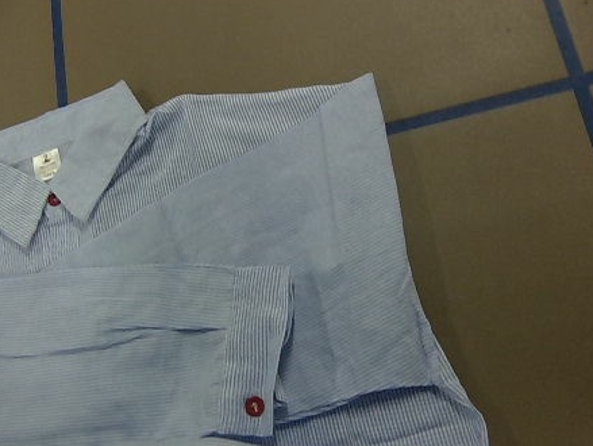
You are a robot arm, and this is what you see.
Input: Find the distance between the surface at (176, 115) and the camera. Roughly is fine.
Output: About 50 centimetres.
Input: Who's farther from the camera here, the surface at (466, 377) or the surface at (176, 246)?
Output: The surface at (176, 246).
Input: how far away is the surface at (176, 115) from the surface at (349, 162)
Roughly is fine.
Output: Best guess: 15 centimetres.
Input: What is the distance between the camera and the surface at (349, 162)? Roughly is fine.
Output: Around 46 centimetres.
